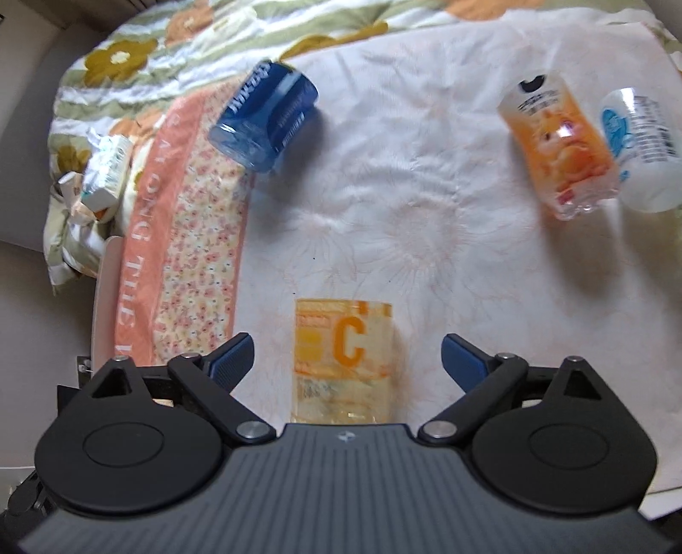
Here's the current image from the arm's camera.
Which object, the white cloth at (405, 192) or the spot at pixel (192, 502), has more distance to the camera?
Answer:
The white cloth at (405, 192)
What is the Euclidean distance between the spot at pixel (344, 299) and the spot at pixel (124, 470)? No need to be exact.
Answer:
19cm
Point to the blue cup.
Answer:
(267, 119)
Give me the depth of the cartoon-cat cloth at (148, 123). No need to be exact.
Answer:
There isn't a cartoon-cat cloth in this view.
